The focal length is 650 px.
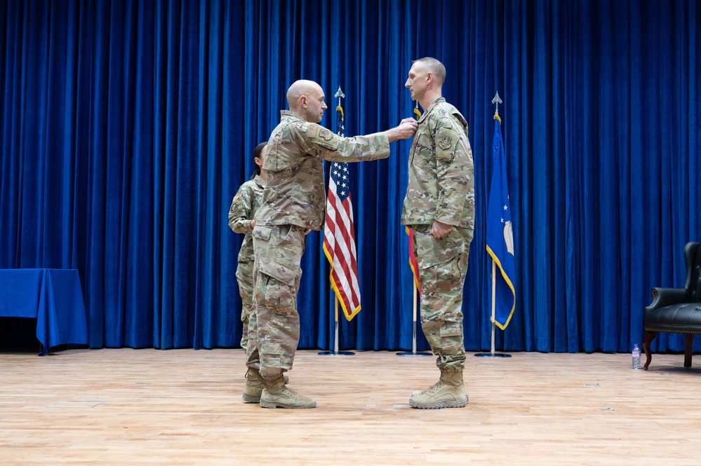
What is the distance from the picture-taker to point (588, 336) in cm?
588

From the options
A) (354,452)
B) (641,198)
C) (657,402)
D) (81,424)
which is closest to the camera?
(354,452)

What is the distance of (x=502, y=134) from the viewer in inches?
241

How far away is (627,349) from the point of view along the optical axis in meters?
5.88

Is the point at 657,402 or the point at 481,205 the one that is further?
the point at 481,205

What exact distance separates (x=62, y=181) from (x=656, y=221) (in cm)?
562

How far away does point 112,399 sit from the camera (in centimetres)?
314

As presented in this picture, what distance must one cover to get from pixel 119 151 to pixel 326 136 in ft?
13.3

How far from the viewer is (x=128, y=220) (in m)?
6.25

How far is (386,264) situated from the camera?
6.04m

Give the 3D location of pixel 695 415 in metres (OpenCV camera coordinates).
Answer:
(1.49, 0.79, 2.81)

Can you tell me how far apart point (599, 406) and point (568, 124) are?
3.65 m

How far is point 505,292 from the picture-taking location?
561 centimetres

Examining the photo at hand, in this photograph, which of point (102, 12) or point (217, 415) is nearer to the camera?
point (217, 415)

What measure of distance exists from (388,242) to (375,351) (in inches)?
39.5

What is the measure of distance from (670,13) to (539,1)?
1222 mm

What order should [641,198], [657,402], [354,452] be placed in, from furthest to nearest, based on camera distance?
[641,198]
[657,402]
[354,452]

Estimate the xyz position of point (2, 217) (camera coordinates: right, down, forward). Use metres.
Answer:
(-3.38, -0.15, 6.33)

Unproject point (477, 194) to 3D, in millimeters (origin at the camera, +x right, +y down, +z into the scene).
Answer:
(1176, -357, 6043)

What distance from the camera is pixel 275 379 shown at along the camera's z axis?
9.52 ft

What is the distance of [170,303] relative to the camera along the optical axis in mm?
6086

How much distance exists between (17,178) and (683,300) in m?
6.01
